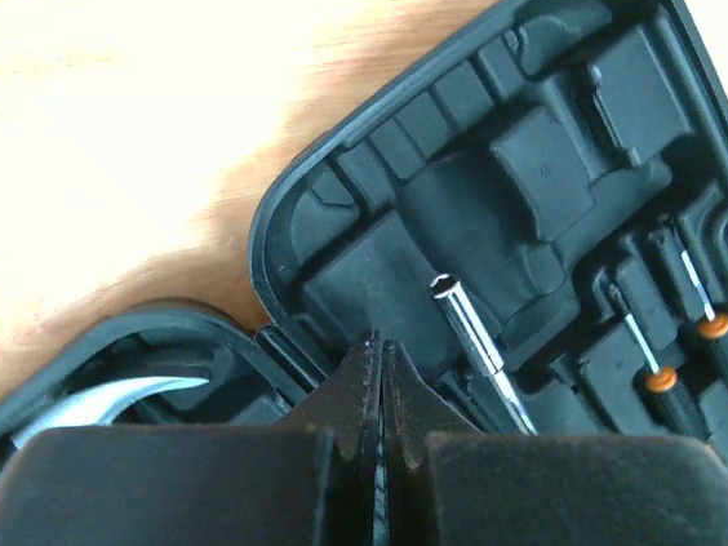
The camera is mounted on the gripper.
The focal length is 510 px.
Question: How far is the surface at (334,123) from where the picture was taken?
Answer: About 155mm

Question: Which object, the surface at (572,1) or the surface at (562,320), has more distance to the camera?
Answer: The surface at (562,320)

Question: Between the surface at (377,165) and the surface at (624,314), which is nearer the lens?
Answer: The surface at (377,165)

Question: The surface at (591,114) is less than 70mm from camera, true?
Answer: No

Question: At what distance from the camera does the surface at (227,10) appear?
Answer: About 140mm

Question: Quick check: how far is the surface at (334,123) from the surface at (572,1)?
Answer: About 84mm

